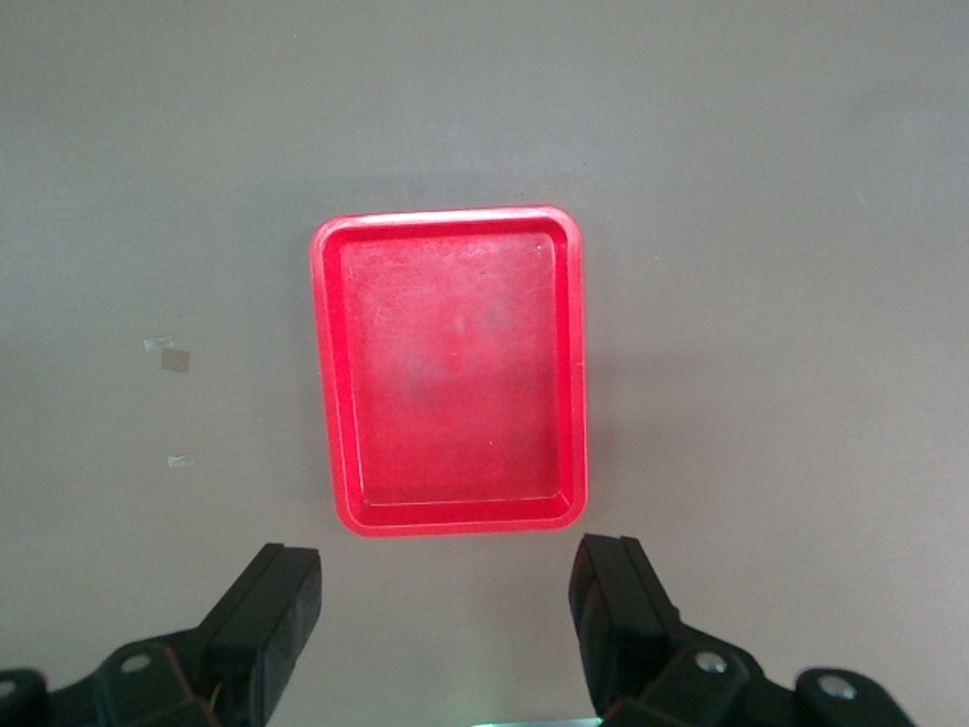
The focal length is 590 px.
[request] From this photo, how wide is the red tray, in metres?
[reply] 0.262 m
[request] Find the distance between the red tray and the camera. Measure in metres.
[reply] 0.604 m
